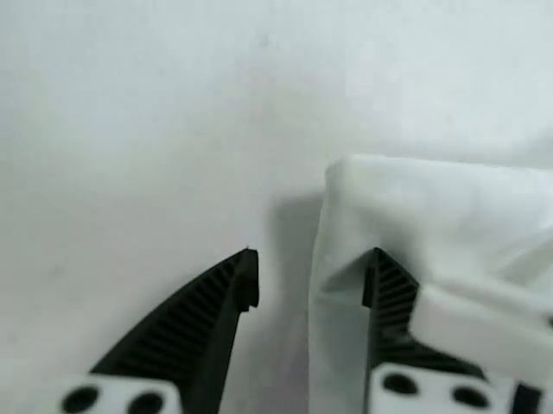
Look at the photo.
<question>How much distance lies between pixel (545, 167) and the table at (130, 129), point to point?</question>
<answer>Looks like 6.7 in.</answer>
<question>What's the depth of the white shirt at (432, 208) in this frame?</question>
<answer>Close to 5.5 in.</answer>
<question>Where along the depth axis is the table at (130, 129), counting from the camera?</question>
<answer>About 5.6 in from the camera.</answer>
